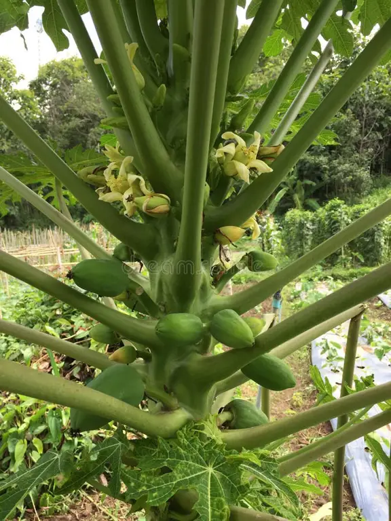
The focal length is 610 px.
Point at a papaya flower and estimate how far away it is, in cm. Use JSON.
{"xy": [241, 157], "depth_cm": 79.9}
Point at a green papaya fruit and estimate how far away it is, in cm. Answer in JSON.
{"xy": [110, 387], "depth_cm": 73.9}
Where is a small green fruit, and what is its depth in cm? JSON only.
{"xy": [100, 276], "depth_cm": 79.4}
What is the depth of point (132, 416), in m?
0.678
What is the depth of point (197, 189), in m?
0.674
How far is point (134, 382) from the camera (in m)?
0.755
